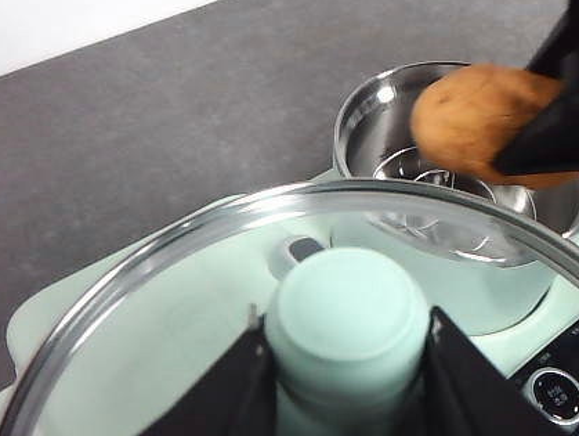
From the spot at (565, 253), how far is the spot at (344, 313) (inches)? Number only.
3.4
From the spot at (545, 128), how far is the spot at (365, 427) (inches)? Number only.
8.9
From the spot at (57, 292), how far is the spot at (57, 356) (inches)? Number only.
8.4
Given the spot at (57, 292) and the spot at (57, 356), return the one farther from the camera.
spot at (57, 292)
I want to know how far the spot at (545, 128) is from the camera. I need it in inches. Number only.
11.4
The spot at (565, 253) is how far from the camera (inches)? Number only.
6.4
